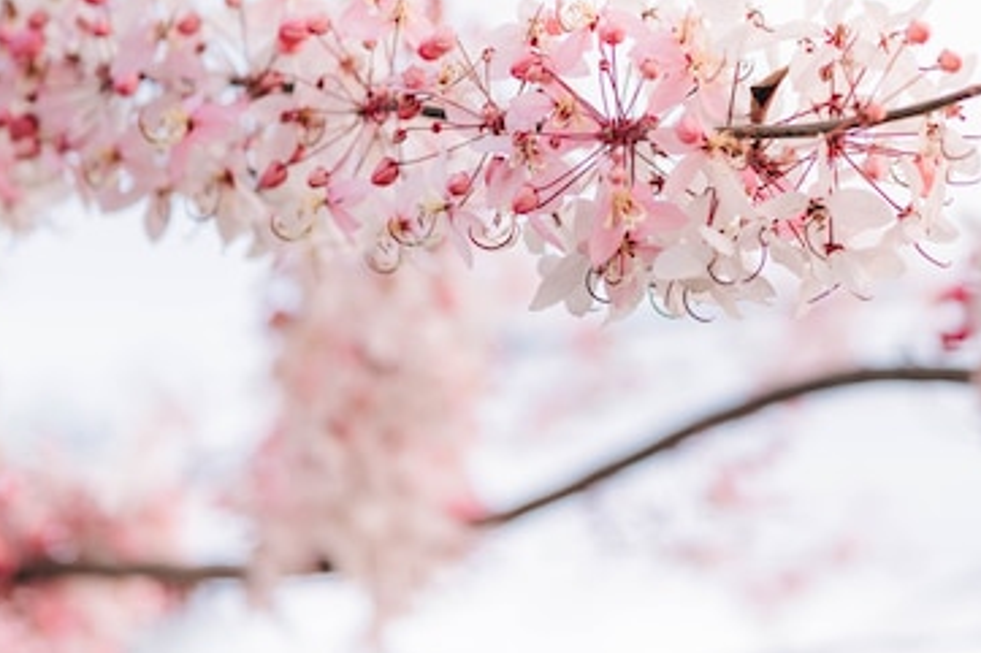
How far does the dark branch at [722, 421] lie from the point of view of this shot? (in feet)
4.7 feet
